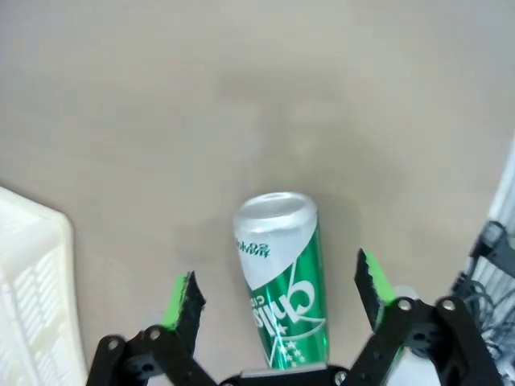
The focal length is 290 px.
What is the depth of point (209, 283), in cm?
22.1
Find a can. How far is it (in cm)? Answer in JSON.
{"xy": [276, 224], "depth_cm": 15.5}
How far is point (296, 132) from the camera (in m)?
0.185
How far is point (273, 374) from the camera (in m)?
0.077
